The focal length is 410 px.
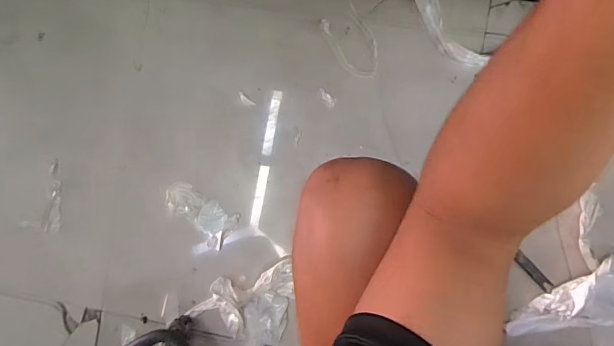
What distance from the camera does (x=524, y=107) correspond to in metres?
0.181

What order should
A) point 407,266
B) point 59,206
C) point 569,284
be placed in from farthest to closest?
point 59,206 > point 569,284 > point 407,266

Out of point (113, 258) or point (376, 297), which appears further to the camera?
point (113, 258)

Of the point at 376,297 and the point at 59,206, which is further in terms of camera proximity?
the point at 59,206

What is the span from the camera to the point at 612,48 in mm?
141

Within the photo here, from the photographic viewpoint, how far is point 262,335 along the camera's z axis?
74.1cm

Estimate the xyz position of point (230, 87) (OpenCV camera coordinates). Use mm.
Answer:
(-140, -156, 736)

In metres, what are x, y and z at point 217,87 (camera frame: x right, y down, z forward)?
(-0.164, -0.156, 0.737)

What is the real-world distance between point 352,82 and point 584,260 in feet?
1.557

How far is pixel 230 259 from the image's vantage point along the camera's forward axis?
752 mm

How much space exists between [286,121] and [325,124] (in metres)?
0.069

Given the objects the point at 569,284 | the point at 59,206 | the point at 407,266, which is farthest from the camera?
the point at 59,206

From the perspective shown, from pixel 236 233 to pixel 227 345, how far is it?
0.715 feet

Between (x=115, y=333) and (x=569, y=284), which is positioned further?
(x=115, y=333)

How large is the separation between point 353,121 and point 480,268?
494mm

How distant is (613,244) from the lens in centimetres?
75.3

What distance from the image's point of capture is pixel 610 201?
753mm

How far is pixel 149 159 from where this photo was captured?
2.450ft

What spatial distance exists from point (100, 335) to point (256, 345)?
0.305 m

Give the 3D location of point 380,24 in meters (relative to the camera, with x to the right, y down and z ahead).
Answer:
(0.126, -0.259, 0.714)

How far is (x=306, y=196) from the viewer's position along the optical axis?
36.9 centimetres

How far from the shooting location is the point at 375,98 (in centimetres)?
72.7

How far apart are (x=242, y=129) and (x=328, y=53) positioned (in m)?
0.204
